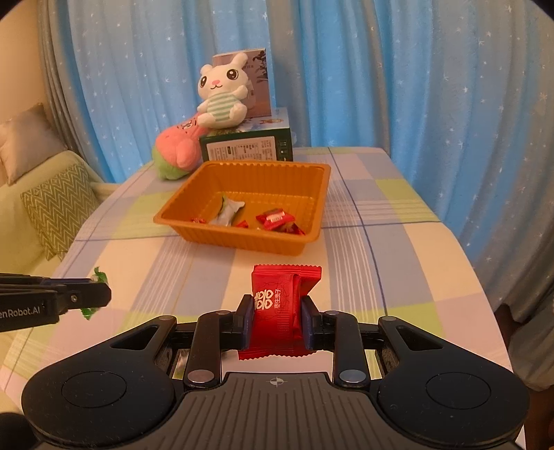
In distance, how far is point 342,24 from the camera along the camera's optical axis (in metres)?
0.571

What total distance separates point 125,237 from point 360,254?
18.05 inches

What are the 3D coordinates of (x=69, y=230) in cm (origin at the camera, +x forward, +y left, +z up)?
(97.4, 102.3, 4.3)

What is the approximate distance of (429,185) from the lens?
789 mm

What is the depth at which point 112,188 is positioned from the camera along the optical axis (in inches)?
44.74

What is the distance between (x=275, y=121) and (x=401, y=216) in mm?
353

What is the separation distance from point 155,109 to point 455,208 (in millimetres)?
1271

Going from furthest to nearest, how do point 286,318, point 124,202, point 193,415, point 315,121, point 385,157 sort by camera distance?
point 315,121, point 385,157, point 124,202, point 286,318, point 193,415

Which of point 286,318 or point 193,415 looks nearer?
point 193,415

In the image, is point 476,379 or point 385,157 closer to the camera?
point 476,379

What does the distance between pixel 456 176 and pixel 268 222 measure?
698 mm

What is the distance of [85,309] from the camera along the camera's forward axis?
0.443ft

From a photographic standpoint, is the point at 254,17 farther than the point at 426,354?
Yes

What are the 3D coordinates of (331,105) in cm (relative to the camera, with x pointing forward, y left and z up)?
(77.5, -18.1, 45.0)

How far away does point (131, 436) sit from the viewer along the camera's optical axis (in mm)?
33

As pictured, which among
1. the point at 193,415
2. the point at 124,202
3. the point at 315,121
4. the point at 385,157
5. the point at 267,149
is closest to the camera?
the point at 193,415

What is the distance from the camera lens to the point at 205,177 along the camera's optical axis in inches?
20.70

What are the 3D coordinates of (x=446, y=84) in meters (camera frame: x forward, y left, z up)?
(0.548, -0.508, 0.466)

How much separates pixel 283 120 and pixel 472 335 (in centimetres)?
57.1

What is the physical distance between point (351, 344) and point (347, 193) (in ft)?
1.607

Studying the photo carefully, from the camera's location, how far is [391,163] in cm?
64.0

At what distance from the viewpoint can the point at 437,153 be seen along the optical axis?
70.3 cm

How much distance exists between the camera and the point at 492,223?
2.558ft
